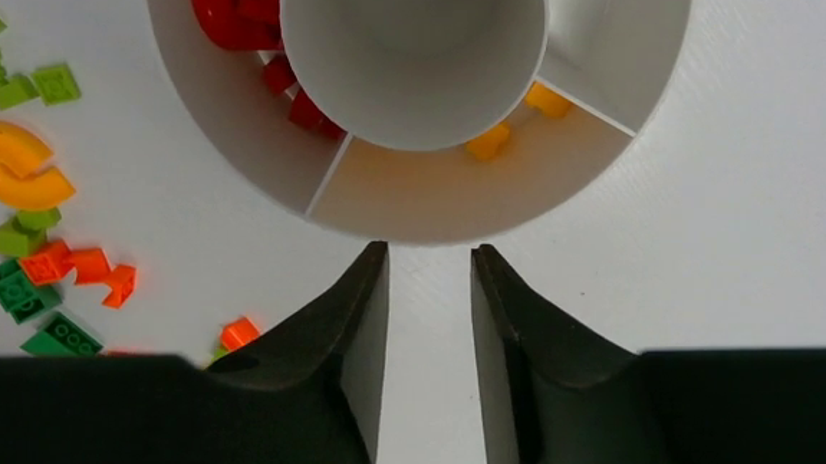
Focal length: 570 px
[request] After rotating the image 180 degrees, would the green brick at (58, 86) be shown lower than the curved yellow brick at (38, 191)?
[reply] yes
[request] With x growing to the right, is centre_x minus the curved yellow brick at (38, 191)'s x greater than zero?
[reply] yes
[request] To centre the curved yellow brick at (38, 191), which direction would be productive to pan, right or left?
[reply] left
